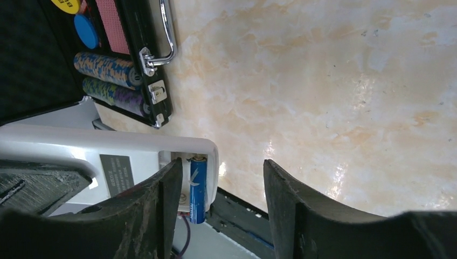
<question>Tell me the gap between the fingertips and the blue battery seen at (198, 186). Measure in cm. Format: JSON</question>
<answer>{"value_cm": 2.1}</answer>
